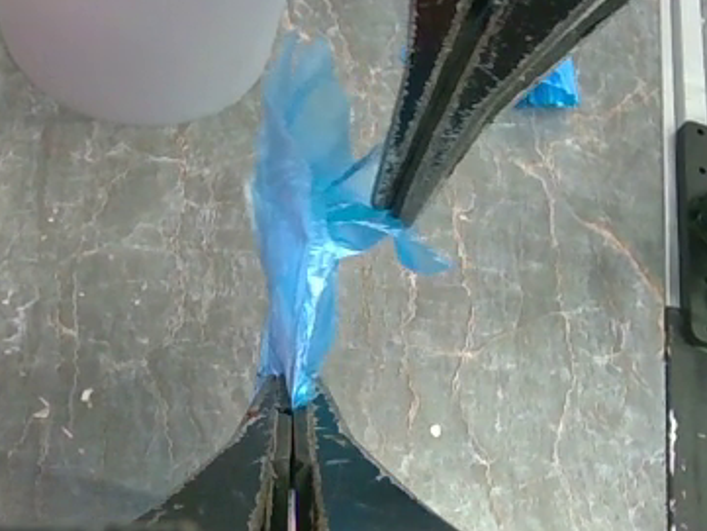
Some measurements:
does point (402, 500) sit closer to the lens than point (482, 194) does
Yes
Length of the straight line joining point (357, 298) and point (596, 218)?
200 mm
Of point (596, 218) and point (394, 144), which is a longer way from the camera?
Point (596, 218)
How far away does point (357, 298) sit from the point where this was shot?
491 mm
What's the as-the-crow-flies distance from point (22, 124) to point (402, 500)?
478 mm
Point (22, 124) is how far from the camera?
494 mm
